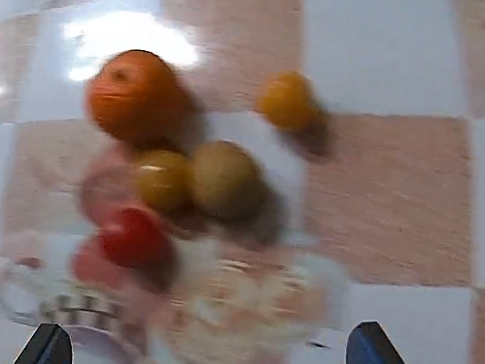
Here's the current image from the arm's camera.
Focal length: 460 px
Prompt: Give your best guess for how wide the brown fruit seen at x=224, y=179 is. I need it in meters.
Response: 0.023 m

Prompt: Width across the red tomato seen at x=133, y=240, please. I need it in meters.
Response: 0.023 m

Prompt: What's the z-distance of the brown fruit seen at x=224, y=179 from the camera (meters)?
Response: 0.149 m

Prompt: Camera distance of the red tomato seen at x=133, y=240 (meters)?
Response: 0.159 m

